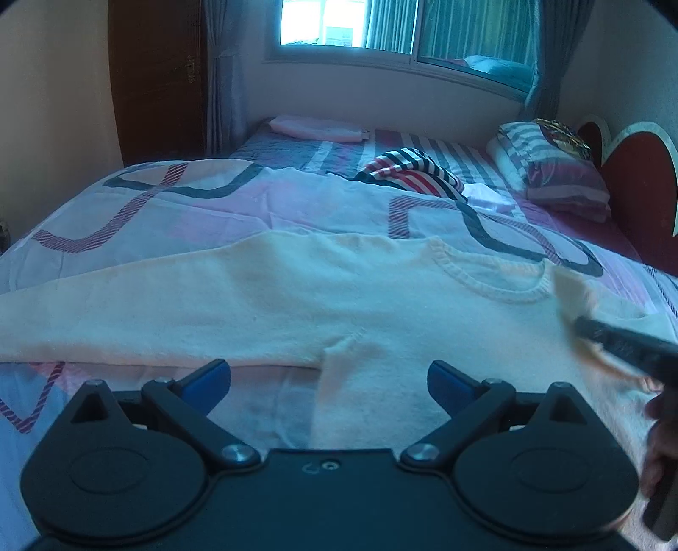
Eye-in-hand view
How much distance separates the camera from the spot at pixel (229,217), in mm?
Roughly 353mm.
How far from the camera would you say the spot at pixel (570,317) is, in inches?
I'd estimate 10.8in.
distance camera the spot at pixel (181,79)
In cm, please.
Around 154.9cm.
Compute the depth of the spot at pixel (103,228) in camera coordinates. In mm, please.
It's about 309mm away.
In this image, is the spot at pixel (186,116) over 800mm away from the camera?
yes
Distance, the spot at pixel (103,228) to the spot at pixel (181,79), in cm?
Around 191.2cm, point to point.
